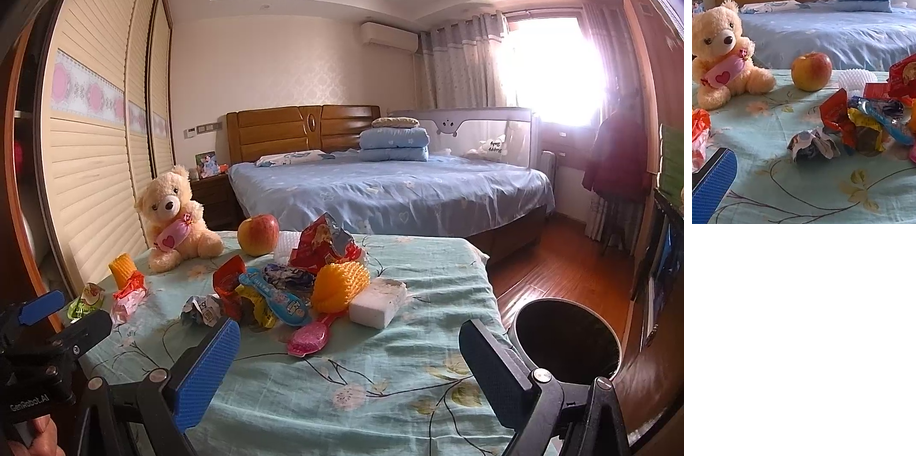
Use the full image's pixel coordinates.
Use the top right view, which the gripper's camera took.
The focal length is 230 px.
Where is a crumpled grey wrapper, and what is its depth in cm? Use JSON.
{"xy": [813, 145], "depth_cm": 29.4}
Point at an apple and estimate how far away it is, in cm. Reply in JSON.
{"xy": [812, 71], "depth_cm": 49.0}
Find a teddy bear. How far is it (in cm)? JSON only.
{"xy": [722, 55], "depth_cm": 42.2}
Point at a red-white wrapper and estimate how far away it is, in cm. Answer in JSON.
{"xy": [694, 142], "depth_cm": 28.4}
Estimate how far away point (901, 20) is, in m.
1.418
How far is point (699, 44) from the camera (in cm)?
39.8
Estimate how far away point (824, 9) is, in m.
2.088
